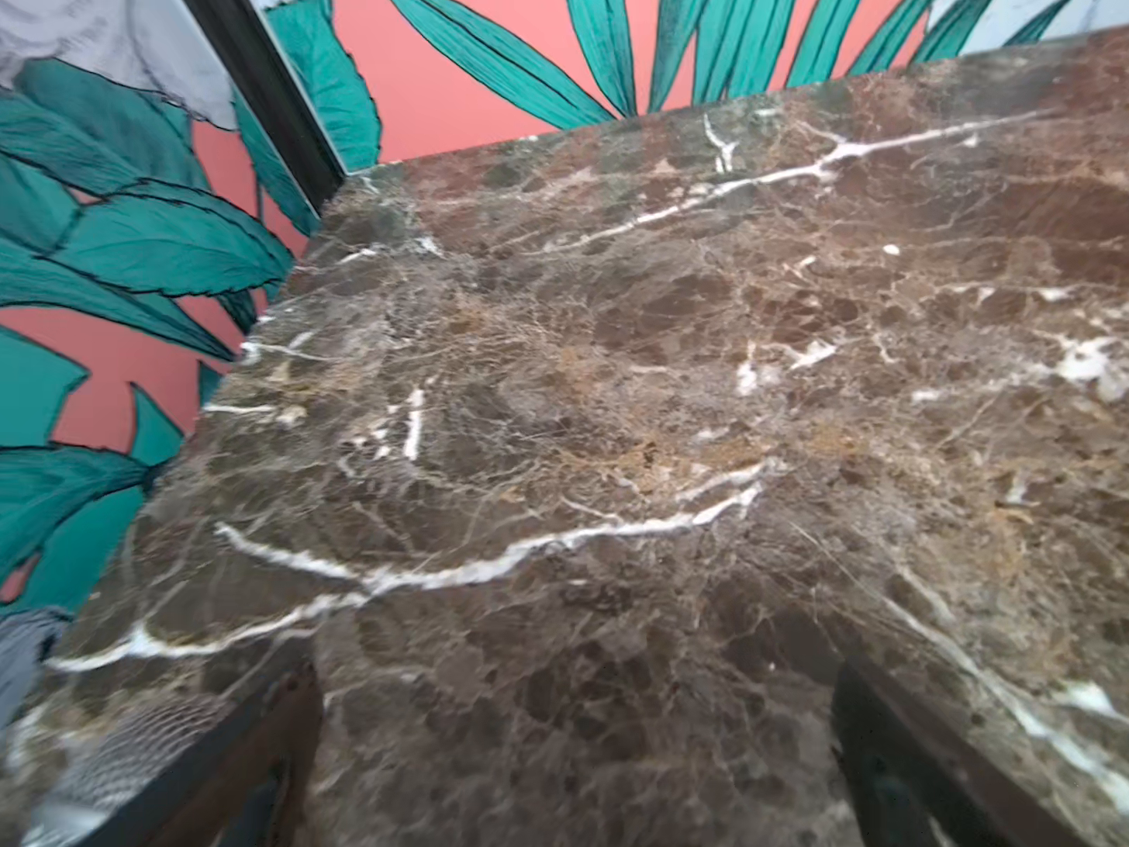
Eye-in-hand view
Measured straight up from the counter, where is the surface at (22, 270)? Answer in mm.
approximately 74 millimeters
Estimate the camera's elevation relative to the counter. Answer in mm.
approximately 174 millimeters
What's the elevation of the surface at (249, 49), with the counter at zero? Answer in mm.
approximately 86 millimeters
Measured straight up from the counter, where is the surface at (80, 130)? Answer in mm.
approximately 101 millimeters
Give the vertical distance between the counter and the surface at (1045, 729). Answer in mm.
approximately 0 millimeters
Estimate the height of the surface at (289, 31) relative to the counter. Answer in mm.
approximately 86 millimeters
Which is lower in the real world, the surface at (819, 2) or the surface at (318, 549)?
the surface at (318, 549)
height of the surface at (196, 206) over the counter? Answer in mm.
approximately 37 millimeters
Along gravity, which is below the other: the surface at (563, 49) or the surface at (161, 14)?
the surface at (563, 49)
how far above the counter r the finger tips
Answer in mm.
approximately 72 millimeters
